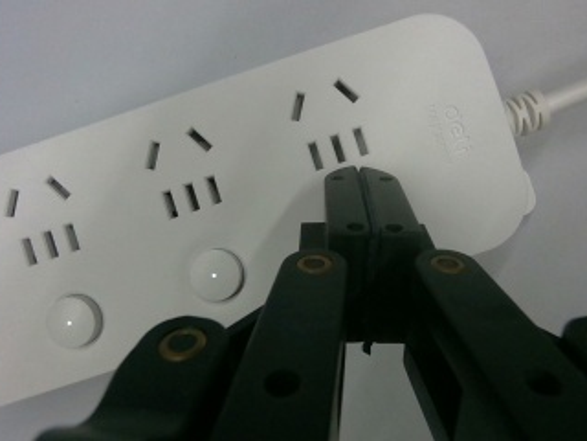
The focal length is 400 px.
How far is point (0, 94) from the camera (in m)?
0.143
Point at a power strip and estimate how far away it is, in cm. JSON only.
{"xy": [121, 226], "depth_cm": 11.0}
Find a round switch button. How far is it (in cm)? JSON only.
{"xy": [74, 320], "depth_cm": 10.9}
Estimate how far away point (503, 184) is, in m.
0.107
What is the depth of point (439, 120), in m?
0.108
